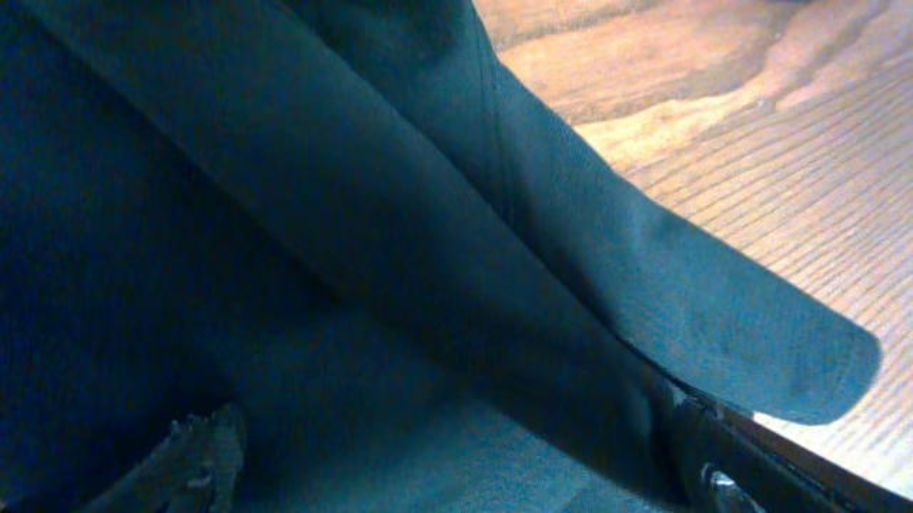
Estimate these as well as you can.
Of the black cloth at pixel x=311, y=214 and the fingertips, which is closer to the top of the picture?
the black cloth at pixel x=311, y=214
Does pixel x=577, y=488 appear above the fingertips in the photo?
no
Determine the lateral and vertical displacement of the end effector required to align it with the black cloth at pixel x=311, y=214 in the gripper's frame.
3.3 centimeters left; 3.5 centimeters up
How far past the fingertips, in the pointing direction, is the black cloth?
2.7 centimeters
